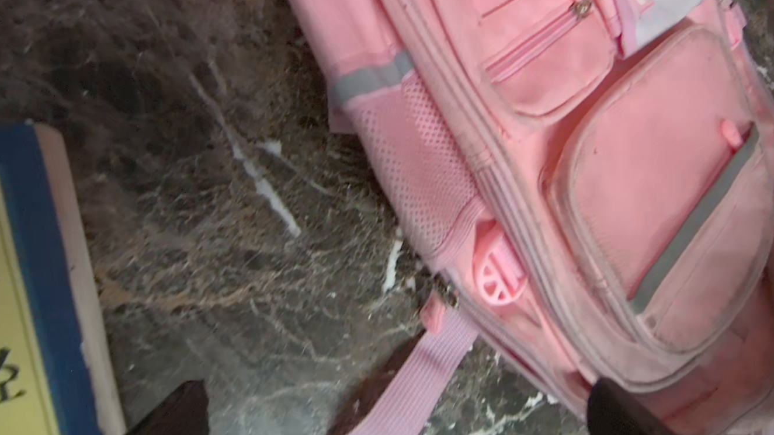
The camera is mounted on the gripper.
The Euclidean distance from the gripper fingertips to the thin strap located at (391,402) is 4 inches.
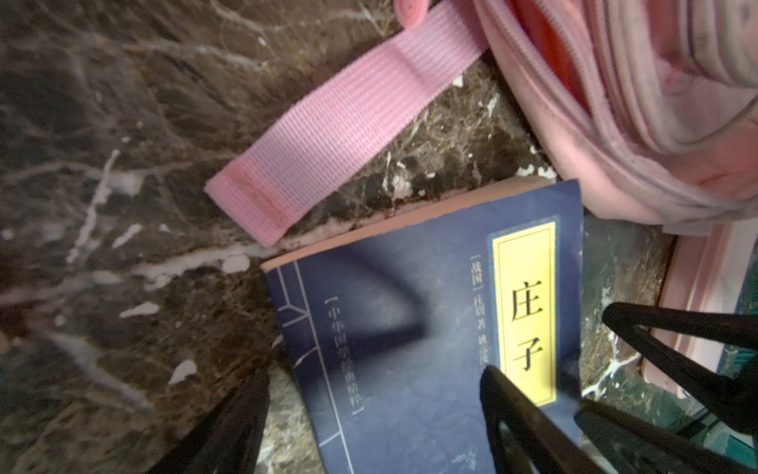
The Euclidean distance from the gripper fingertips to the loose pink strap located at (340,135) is 3 inches.
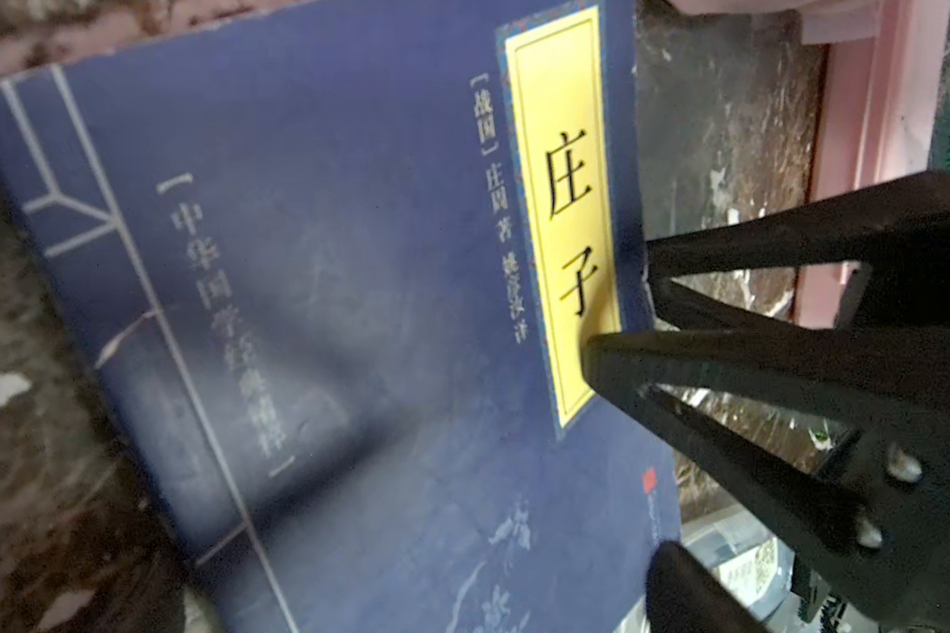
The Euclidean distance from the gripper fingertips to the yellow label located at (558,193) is 3 inches.
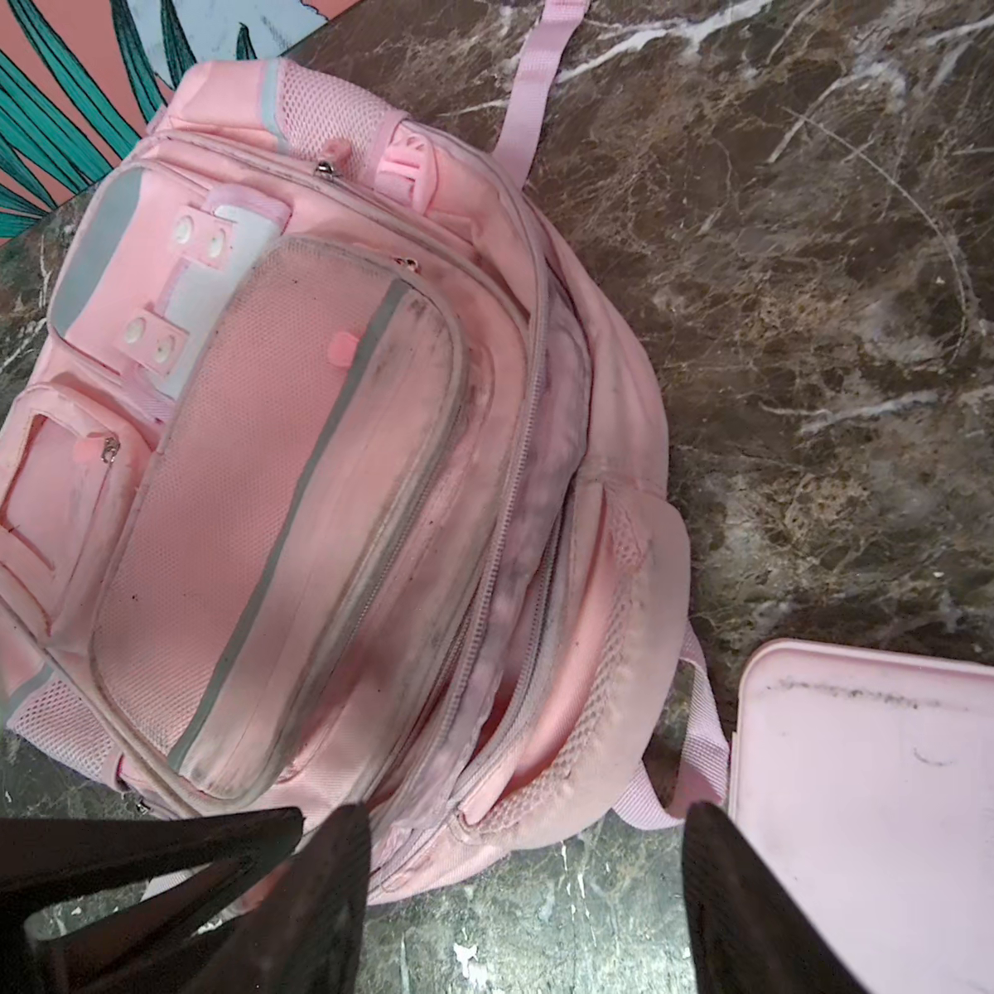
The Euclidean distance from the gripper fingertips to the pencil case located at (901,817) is 6 inches.
